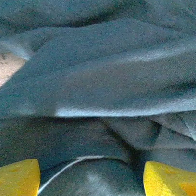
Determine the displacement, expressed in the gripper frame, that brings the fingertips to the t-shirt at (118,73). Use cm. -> Right by 1.5 cm, up by 3.9 cm and forward by 3.5 cm.
